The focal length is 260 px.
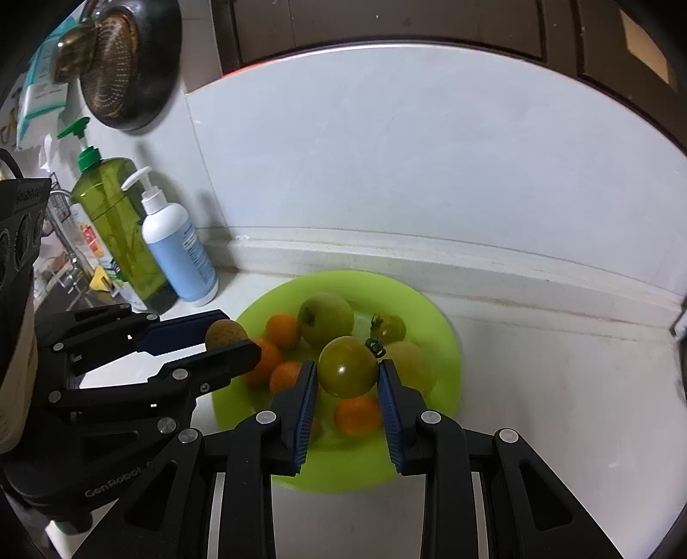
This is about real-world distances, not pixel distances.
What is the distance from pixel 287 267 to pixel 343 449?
22.1 cm

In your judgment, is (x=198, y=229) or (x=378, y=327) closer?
(x=378, y=327)

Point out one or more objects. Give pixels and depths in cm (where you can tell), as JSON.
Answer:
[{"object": "dark strainer", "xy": [124, 65]}, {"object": "white pump bottle", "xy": [178, 249], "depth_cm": 24.5}, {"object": "green pump bottle", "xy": [115, 231]}, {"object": "brown fruit", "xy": [225, 332], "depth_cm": 13.0}]

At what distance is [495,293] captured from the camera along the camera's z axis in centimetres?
25.7

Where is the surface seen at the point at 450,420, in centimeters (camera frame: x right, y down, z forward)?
(3.3, 4.0, 7.4)

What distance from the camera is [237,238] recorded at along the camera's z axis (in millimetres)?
326

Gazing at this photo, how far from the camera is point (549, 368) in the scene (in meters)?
0.200

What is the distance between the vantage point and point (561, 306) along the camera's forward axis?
237 mm

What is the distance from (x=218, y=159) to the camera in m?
0.243

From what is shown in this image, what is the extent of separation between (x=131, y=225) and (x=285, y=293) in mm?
213

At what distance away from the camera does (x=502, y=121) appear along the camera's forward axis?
14.9cm

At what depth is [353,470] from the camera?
15.6 cm

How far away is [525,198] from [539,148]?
5.1 cm

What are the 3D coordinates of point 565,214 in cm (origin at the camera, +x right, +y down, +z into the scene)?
(21.0, -7.9, 18.1)

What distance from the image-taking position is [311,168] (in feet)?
0.764

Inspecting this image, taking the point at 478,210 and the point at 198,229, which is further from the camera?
the point at 198,229

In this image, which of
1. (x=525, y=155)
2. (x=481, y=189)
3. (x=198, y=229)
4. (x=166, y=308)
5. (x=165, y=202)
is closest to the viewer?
(x=525, y=155)

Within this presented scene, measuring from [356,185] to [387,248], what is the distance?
7.4 cm
